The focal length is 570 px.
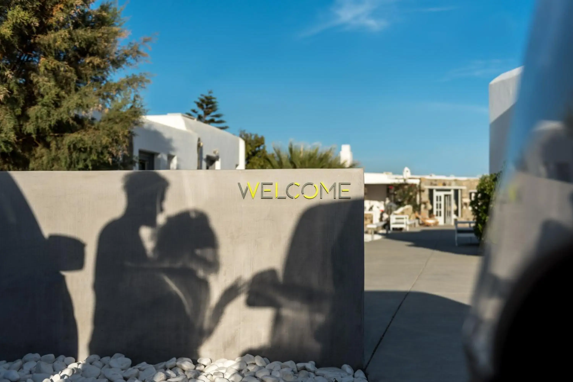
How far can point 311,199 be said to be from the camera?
5.09 meters

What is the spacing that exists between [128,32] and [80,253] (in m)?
8.76

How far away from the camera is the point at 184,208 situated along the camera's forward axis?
5.24 m

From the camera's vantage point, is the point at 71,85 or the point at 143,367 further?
the point at 71,85

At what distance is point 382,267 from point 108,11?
27.0ft

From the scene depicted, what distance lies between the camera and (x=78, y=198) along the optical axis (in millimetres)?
5387

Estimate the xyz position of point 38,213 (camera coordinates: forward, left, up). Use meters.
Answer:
(5.43, 2.37, -0.21)

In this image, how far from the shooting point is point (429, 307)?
7430mm

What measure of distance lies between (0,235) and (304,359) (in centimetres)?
311

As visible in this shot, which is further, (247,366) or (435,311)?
(435,311)

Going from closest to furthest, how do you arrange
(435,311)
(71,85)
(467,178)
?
(435,311) < (71,85) < (467,178)

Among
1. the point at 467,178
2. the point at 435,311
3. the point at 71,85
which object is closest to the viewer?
the point at 435,311

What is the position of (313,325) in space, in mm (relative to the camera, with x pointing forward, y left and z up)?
(5047, -243, -1193)

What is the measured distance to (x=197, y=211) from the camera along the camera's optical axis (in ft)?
17.2

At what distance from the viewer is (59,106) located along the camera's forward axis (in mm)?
11688

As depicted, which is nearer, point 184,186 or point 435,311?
point 184,186

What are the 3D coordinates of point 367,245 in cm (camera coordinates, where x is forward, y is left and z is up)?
(1686, -240, -163)

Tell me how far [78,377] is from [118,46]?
9626 mm

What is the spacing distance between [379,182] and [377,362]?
2515 centimetres

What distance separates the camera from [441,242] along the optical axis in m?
18.2

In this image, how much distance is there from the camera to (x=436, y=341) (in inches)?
227

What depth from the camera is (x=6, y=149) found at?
1102 centimetres

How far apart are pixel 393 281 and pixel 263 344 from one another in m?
5.09
